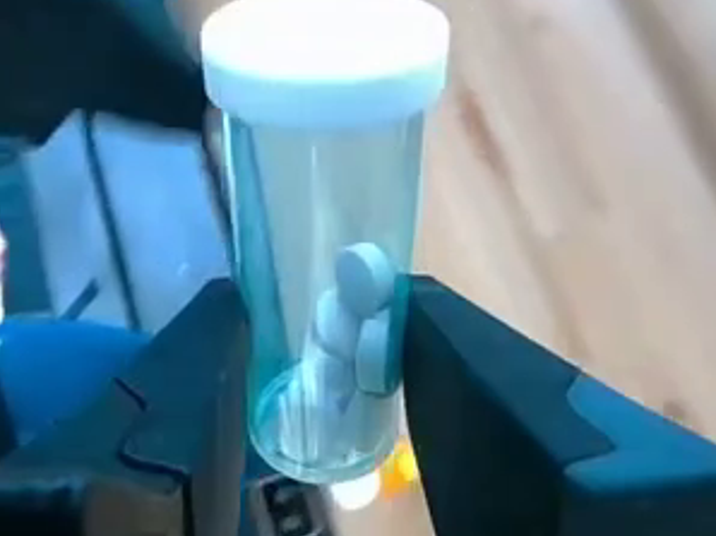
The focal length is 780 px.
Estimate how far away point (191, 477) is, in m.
0.058
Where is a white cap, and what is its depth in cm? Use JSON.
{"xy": [323, 54], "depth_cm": 7.6}
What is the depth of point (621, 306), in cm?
37.2
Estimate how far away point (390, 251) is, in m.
0.089
